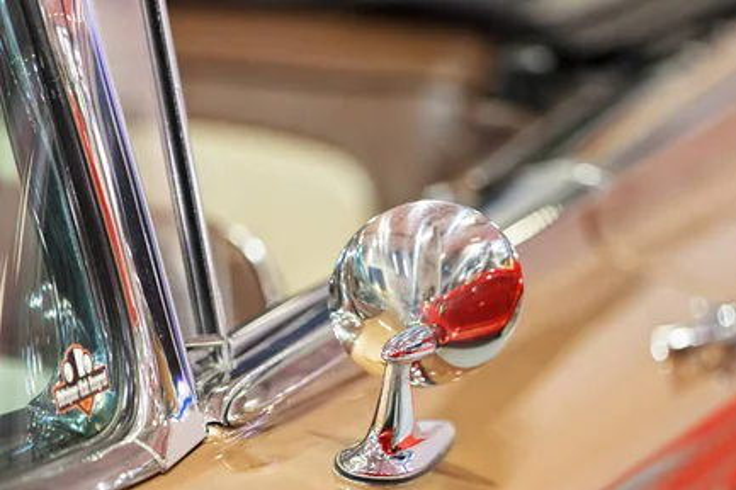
the round mirror housing length ... 6.7 inches
width across the decal on windshield ... 1.5 inches
width across the round mirror housing ... 4.2 inches
